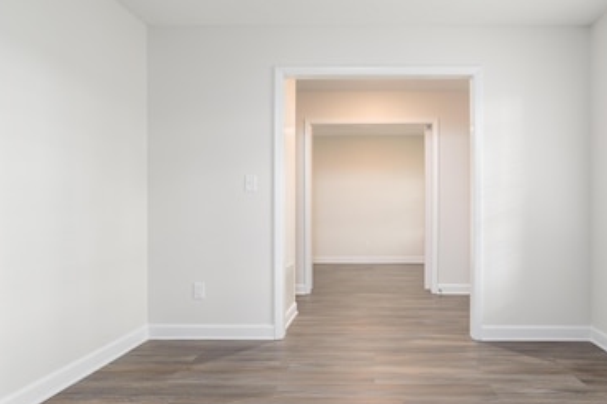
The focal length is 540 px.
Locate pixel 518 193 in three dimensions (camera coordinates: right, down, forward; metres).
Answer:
(1.69, -0.07, 4.07)

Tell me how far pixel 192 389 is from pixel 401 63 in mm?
2752

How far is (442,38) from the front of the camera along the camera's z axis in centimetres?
414

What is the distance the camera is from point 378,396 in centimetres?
292

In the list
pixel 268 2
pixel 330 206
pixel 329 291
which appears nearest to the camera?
pixel 268 2

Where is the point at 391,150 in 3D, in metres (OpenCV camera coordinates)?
(1.77, -1.01, 10.59)

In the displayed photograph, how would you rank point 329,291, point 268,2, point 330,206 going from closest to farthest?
point 268,2
point 329,291
point 330,206

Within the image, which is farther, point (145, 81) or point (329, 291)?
point (329, 291)

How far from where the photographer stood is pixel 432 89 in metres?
6.41

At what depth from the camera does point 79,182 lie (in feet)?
11.4

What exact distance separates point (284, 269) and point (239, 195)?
0.70m

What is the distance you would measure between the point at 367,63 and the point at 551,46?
145 centimetres

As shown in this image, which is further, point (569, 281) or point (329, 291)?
point (329, 291)

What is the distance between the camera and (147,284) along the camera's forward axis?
4430 millimetres

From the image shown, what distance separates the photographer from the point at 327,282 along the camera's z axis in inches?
306

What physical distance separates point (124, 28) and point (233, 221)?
5.27 ft

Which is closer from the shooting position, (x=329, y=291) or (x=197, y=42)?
(x=197, y=42)

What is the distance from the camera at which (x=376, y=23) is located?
4.13 meters

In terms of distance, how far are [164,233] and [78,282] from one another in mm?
1046

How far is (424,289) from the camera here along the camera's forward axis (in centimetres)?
695

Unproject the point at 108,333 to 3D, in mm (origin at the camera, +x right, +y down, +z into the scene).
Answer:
(-1296, 891, 3808)

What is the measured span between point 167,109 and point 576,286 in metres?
3.51

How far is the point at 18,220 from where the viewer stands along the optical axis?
2.89 m
